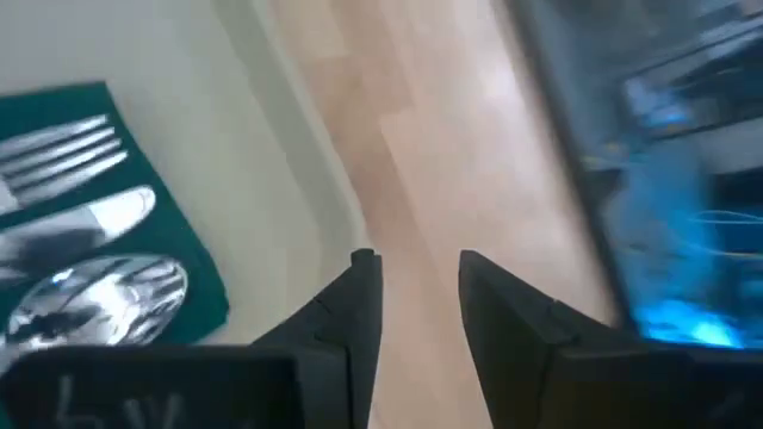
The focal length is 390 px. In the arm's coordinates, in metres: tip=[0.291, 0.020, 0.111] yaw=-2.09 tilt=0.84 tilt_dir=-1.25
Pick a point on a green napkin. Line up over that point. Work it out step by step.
Green napkin: at (36, 111)
Going straight down, the gripper lands at: (257, 291)
Offset right in the picture ≈ -0.102 m
Offset up in the picture ≈ 0.070 m
Picture right, in the arm's axes = (cos(yaw), sin(yaw)) = (cos(-2.09), sin(-2.09)) = (-0.496, -0.868)
Picture up, in the arm's axes = (-sin(yaw), cos(yaw)) = (0.868, -0.496)
Move = offset right · picture right + offset up · picture up = -0.102 · (-0.496, -0.868) + 0.070 · (0.868, -0.496) = (0.111, 0.054) m
Target = tip + move = (0.291, 0.020) + (0.111, 0.054) = (0.402, 0.074) m
Distance to move = √(0.111² + 0.054²) = 0.123 m
Lined up already (within 0.02 m)? 0.123 ≥ 0.02, so no
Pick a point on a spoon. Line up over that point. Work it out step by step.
Spoon: at (107, 303)
Going straight down, the gripper lands at: (257, 291)
Offset right in the picture ≈ -0.067 m
Offset up in the picture ≈ -0.007 m
Picture right, in the arm's axes = (cos(yaw), sin(yaw)) = (cos(-2.09), sin(-2.09)) = (-0.496, -0.868)
Picture up, in the arm's axes = (-sin(yaw), cos(yaw)) = (0.868, -0.496)
Move = offset right · picture right + offset up · picture up = -0.067 · (-0.496, -0.868) + (-0.007) · (0.868, -0.496) = (0.027, 0.062) m
Target = tip + move = (0.291, 0.020) + (0.027, 0.062) = (0.318, 0.082) m
Distance to move = √(0.027² + 0.062²) = 0.068 m
Lined up already (within 0.02 m)? 0.068 ≥ 0.02, so no
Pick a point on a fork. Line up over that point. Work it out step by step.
Fork: at (54, 156)
Going straight down, the gripper lands at: (257, 291)
Offset right in the picture ≈ -0.094 m
Offset up in the picture ≈ 0.052 m
Picture right, in the arm's axes = (cos(yaw), sin(yaw)) = (cos(-2.09), sin(-2.09)) = (-0.496, -0.868)
Picture up, in the arm's axes = (-sin(yaw), cos(yaw)) = (0.868, -0.496)
Move = offset right · picture right + offset up · picture up = -0.094 · (-0.496, -0.868) + 0.052 · (0.868, -0.496) = (0.092, 0.056) m
Target = tip + move = (0.291, 0.020) + (0.092, 0.056) = (0.383, 0.076) m
Distance to move = √(0.092² + 0.056²) = 0.108 m
Lined up already (within 0.02 m)? 0.108 ≥ 0.02, so no
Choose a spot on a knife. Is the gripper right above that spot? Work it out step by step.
Knife: at (43, 244)
Going straight down, the gripper lands at: (257, 291)
Offset right in the picture ≈ -0.091 m
Offset up in the picture ≈ 0.015 m
Picture right, in the arm's axes = (cos(yaw), sin(yaw)) = (cos(-2.09), sin(-2.09)) = (-0.496, -0.868)
Picture up, in the arm's axes = (-sin(yaw), cos(yaw)) = (0.868, -0.496)
Move = offset right · picture right + offset up · picture up = -0.091 · (-0.496, -0.868) + 0.015 · (0.868, -0.496) = (0.058, 0.072) m
Target = tip + move = (0.291, 0.020) + (0.058, 0.072) = (0.349, 0.092) m
Distance to move = √(0.058² + 0.072²) = 0.092 m
Lined up (within 0.02 m)? 0.092 ≥ 0.02, so no
